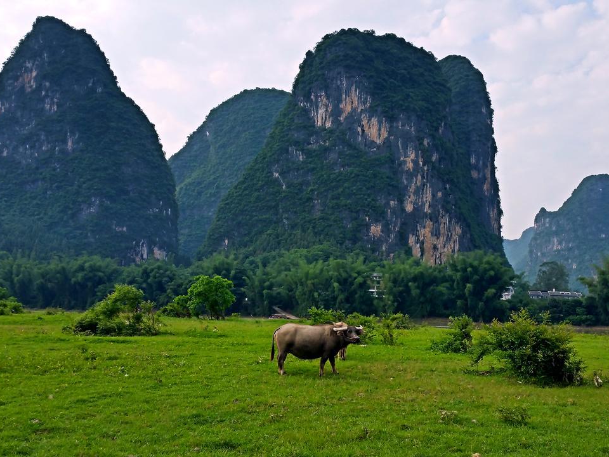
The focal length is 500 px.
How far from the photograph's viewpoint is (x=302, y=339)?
1230cm

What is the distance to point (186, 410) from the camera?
917cm

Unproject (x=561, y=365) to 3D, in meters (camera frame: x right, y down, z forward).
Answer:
(6.44, 3.45, 12.16)

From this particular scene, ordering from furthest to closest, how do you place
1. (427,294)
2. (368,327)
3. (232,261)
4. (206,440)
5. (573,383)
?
(232,261)
(427,294)
(368,327)
(573,383)
(206,440)

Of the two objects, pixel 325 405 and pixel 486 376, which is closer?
pixel 325 405

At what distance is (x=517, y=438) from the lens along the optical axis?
25.5 ft

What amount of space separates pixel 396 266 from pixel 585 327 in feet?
74.5

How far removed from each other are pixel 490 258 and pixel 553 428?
54.8 metres

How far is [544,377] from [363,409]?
5782 mm

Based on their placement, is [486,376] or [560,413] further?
[486,376]

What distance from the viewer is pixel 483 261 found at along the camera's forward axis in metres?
59.1

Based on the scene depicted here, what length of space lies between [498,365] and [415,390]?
501 centimetres

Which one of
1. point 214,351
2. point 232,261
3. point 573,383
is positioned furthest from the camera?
point 232,261

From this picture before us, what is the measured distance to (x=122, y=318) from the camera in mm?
22944

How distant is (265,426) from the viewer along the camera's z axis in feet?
27.1

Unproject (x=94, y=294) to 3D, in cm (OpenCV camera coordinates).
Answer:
(-3077, 969, 7465)

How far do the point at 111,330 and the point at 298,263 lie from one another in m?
56.9

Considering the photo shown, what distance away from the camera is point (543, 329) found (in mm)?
12217

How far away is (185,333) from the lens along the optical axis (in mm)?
23130

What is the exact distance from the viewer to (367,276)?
64285mm

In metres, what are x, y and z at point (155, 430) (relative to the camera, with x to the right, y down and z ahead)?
(-2.40, 3.27, 8.18)

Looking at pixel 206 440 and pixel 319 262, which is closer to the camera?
pixel 206 440

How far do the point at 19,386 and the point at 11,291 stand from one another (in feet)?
243
